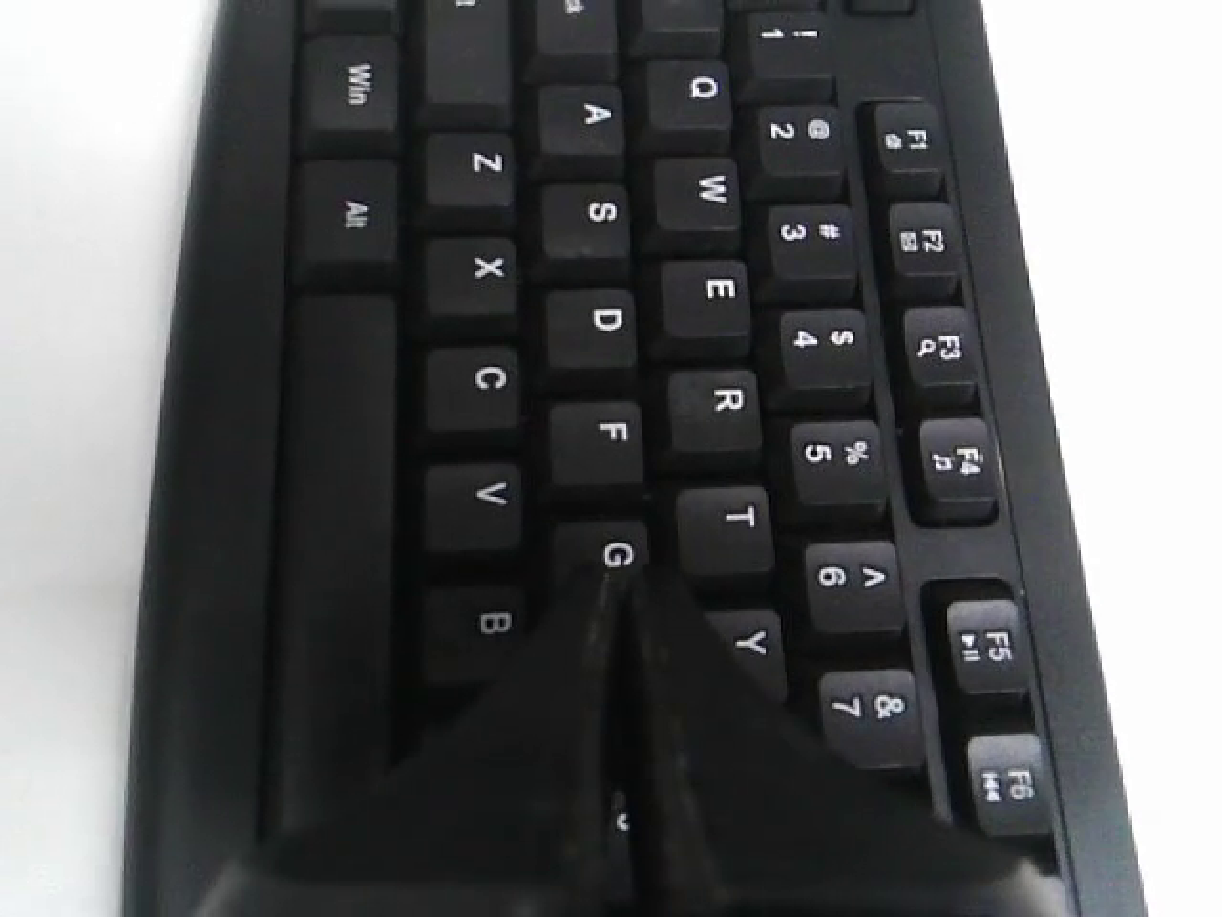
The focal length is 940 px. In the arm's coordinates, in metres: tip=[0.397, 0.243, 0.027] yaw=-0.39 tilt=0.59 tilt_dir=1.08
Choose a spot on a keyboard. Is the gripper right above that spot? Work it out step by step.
Keyboard: at (562, 285)
Going straight down, the gripper lands at: (609, 677)
Gap right in the image ≈ -0.008 m
Gap up in the image ≈ 0.063 m
Image right, in the arm's axes = (cos(yaw), sin(yaw)) = (cos(-0.39), sin(-0.39)) = (0.925, -0.380)
Image up, in the arm's axes = (-sin(yaw), cos(yaw)) = (0.380, 0.925)
Move = gap right × image right + gap up × image up = -0.008 × (0.925, -0.380) + 0.063 × (0.380, 0.925) = (0.017, 0.061) m
Goal = tip + move = (0.397, 0.243) + (0.017, 0.061) = (0.414, 0.304) m
Distance to move = √(0.017² + 0.061²) = 0.063 m
Lined up (within 0.02 m)? 0.063 ≥ 0.02, so no
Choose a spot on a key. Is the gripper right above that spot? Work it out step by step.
Key: at (346, 234)
Going straight down, the gripper lands at: (609, 677)
Gap right in the image ≈ -0.043 m
Gap up in the image ≈ 0.069 m
Image right, in the arm's axes = (cos(yaw), sin(yaw)) = (cos(-0.39), sin(-0.39)) = (0.925, -0.380)
Image up, in the arm's axes = (-sin(yaw), cos(yaw)) = (0.380, 0.925)
Move = gap right × image right + gap up × image up = -0.043 × (0.925, -0.380) + 0.069 × (0.380, 0.925) = (-0.014, 0.080) m
Goal = tip + move = (0.397, 0.243) + (-0.014, 0.080) = (0.383, 0.323) m
Distance to move = √((-0.014)² + 0.080²) = 0.081 m
Lined up (within 0.02 m)? 0.081 ≥ 0.02, so no
